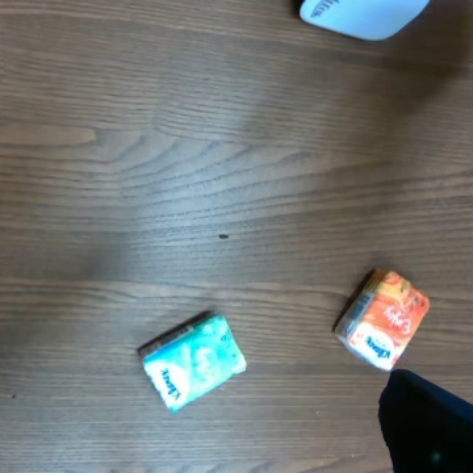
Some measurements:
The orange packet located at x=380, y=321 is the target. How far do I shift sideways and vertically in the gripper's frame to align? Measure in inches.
It's 7.0 in to the right and 6.1 in down in the gripper's frame.
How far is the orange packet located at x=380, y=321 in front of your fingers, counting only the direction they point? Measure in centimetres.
22.8 cm.
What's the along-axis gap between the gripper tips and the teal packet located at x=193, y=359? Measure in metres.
Roughly 0.193 m.
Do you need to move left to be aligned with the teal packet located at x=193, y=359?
no
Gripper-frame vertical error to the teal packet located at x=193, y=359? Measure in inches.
The TCP, moving up or down in gripper coordinates to center on the teal packet located at x=193, y=359, needs to go 6.5 in down.
